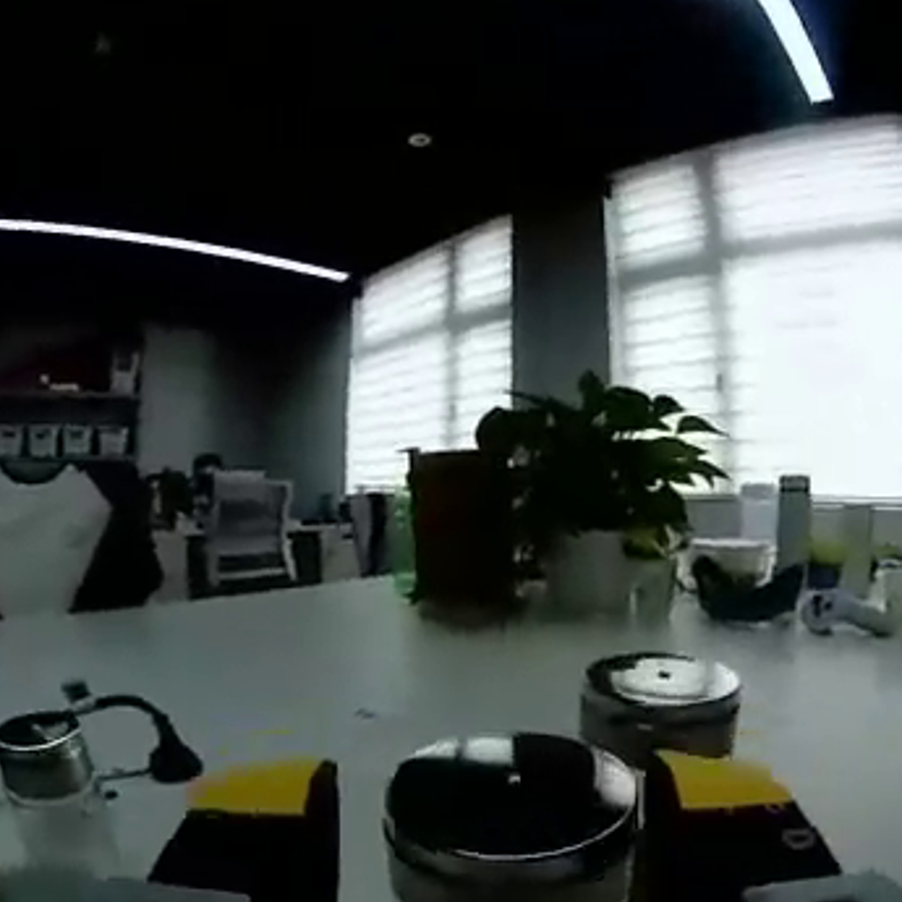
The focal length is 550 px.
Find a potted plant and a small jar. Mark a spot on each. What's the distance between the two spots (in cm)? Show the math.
Potted plant: at (602, 461), depth: about 80.7 cm
Small jar: at (64, 801), depth: about 14.3 cm
Offset across the image: about 38.1 cm
Depth offset = 80.7 - 14.3 = 66.4 cm
Distance = sqrt(offset across the image^2 + depth offset^2) = sqrt(38.1^2 + 66.4^2) = 76.6 cm
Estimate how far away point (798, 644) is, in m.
0.600
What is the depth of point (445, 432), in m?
3.519
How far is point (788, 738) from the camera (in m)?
0.351
